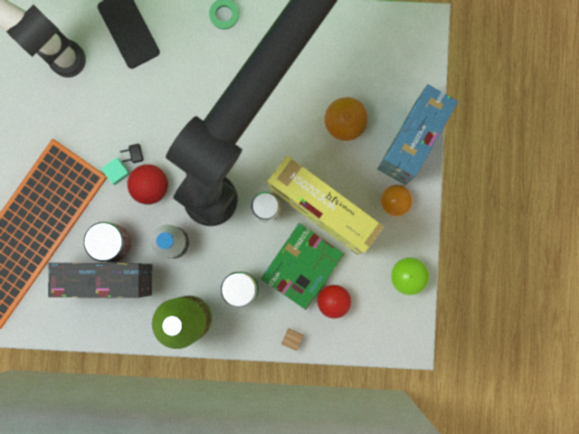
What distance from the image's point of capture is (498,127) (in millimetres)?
3032

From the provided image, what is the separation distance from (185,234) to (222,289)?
0.438 feet

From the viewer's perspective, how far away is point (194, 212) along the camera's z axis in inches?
84.12

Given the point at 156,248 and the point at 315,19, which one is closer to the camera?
the point at 315,19

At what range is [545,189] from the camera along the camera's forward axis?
302.4cm

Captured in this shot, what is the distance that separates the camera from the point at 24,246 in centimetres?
229.0

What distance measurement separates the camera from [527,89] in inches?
119.52

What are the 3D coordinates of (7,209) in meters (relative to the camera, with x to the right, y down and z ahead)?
(-0.542, -0.015, 2.296)

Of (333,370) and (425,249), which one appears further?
(333,370)

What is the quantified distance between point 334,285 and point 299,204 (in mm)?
280

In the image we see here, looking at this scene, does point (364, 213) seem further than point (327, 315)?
No

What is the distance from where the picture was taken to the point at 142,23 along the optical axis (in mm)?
2316

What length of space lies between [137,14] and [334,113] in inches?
17.09

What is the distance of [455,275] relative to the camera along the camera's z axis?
301.7 centimetres

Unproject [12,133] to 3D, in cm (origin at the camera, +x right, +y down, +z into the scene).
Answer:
(-53.8, -16.2, 231.7)

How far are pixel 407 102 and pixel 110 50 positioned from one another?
58.5cm

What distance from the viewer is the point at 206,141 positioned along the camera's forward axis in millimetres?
1752
